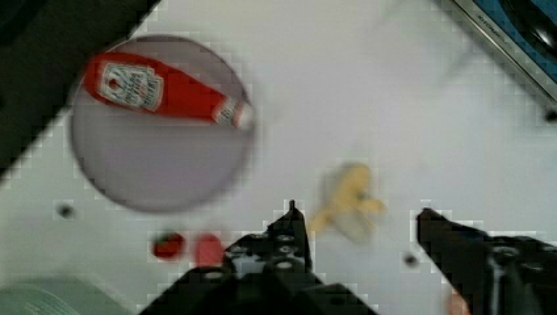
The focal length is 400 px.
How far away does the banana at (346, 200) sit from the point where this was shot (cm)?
56.5 cm
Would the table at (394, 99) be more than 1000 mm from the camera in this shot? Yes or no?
no
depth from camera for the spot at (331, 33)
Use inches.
22.4 in
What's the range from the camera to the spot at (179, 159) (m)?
0.566 m
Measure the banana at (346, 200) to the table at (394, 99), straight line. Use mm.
157 mm
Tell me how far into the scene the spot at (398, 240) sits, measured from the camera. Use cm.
56.6 cm
